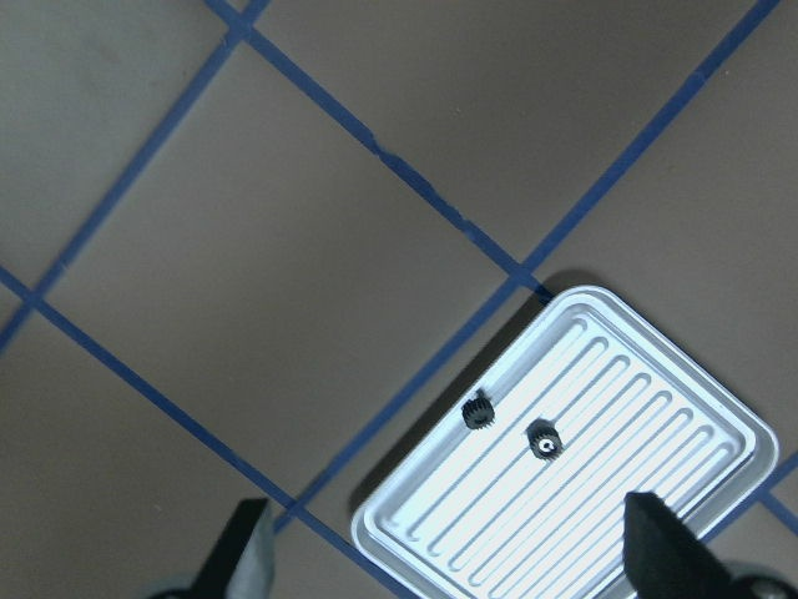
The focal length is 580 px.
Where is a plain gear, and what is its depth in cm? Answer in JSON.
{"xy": [476, 411], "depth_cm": 39.9}
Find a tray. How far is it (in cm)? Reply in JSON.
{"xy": [650, 423], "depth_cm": 40.6}
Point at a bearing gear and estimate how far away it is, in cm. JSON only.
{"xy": [544, 439], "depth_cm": 40.6}
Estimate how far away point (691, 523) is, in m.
0.423
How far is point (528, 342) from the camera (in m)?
0.398
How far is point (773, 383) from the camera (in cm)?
39.7
